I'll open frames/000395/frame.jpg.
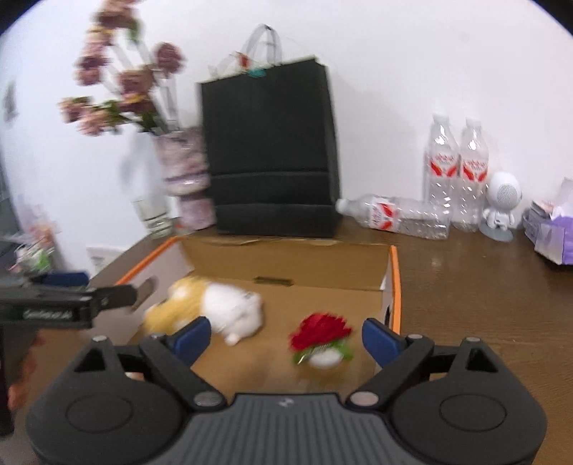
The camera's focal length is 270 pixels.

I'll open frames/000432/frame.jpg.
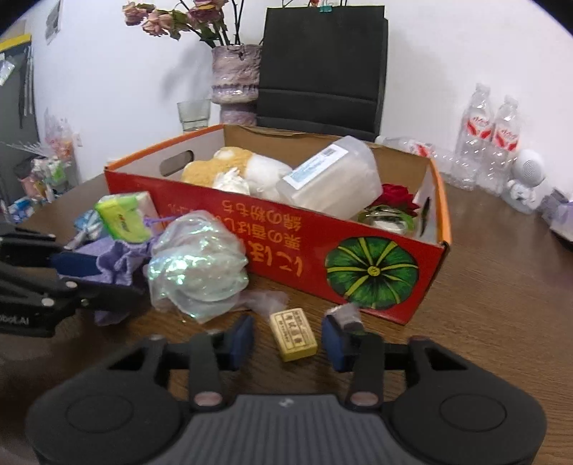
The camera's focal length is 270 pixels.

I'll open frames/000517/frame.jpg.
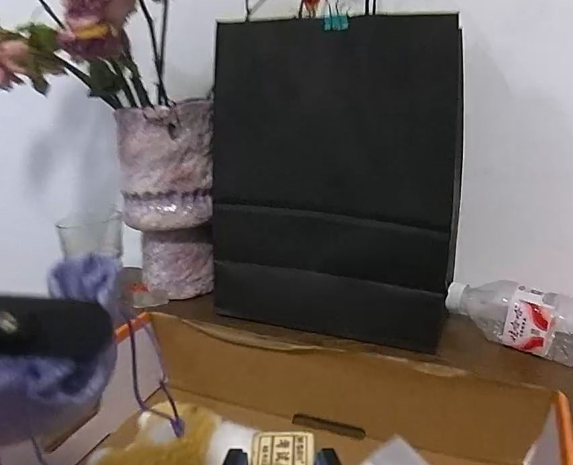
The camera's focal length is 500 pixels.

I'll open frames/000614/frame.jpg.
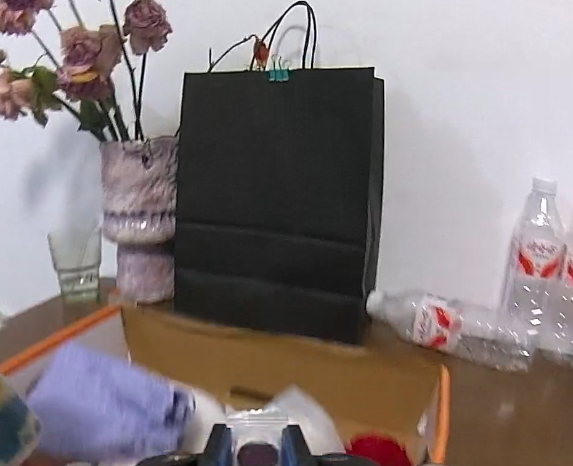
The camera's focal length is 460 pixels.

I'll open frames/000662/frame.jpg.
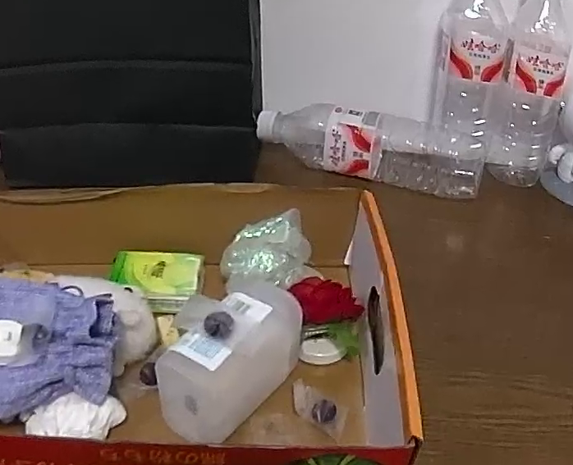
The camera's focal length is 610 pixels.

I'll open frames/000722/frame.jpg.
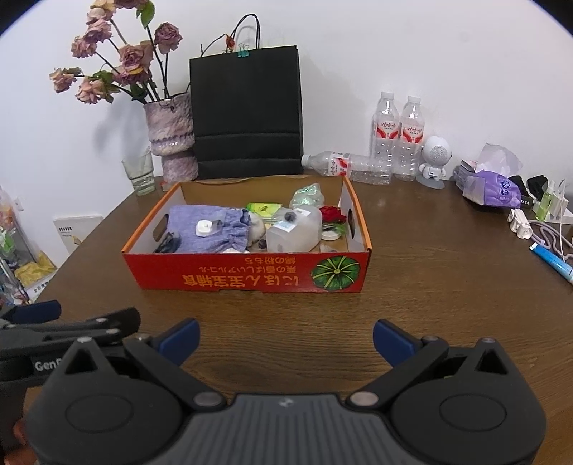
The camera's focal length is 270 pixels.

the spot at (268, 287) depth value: 34.6 centimeters
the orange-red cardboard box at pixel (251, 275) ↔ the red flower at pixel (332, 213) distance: 16.9 centimeters
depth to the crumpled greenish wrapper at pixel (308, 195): 45.2 centimeters
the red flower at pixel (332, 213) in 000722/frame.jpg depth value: 41.2 centimeters
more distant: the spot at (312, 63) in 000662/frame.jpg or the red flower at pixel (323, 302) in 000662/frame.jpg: The spot at (312, 63) in 000662/frame.jpg
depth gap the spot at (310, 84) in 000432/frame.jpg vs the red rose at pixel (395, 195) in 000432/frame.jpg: 19.4 centimeters
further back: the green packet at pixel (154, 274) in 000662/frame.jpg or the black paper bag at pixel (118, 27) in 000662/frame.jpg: The black paper bag
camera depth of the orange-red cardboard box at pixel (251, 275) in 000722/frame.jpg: 33.2 centimeters
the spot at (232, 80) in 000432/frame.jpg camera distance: 49.1 centimeters
